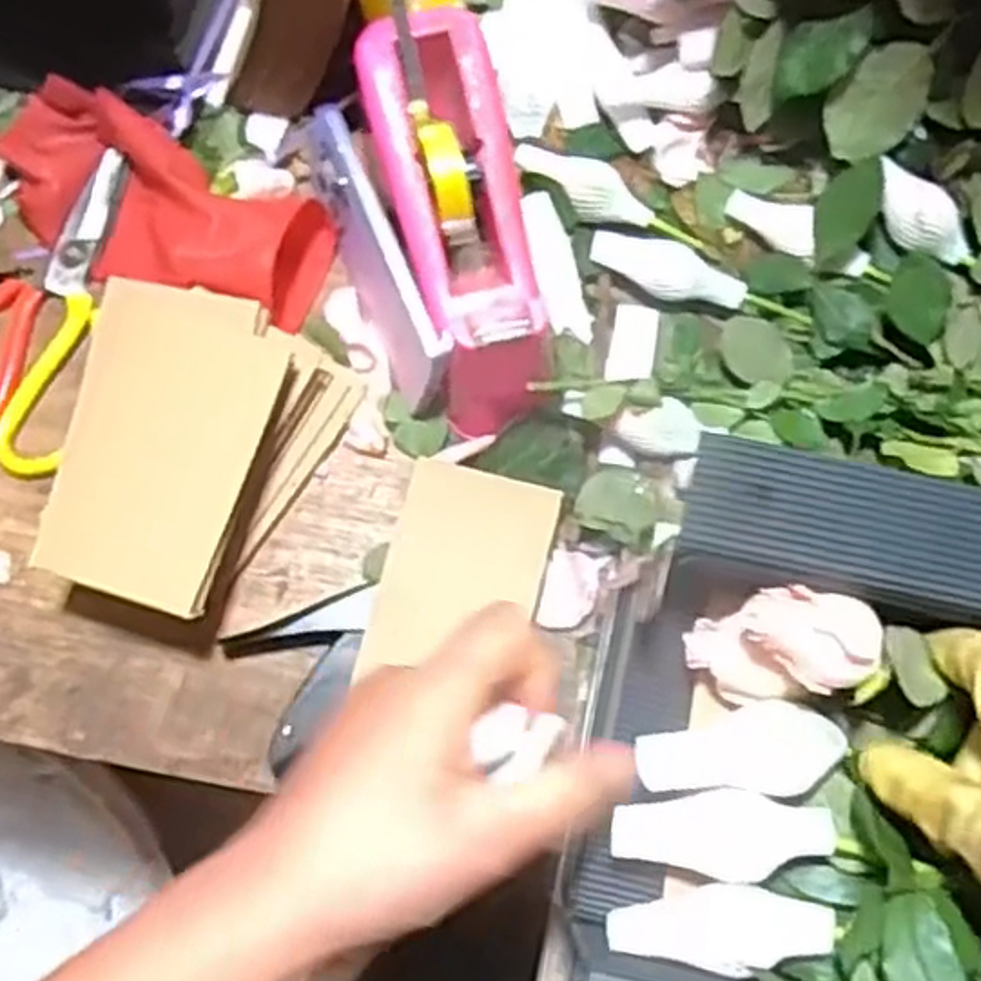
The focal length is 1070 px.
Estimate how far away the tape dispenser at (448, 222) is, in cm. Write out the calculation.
Opposite edges: (399, 4), (497, 435)
Physical size: about 22.9 cm
Size in pixels = sqrt((497 - 399)^2 + (435 - 4)^2) = 442 px
Distance = focal length * physical size / size in pixels = 1070 * 22.9 / 442 = 55.4 cm
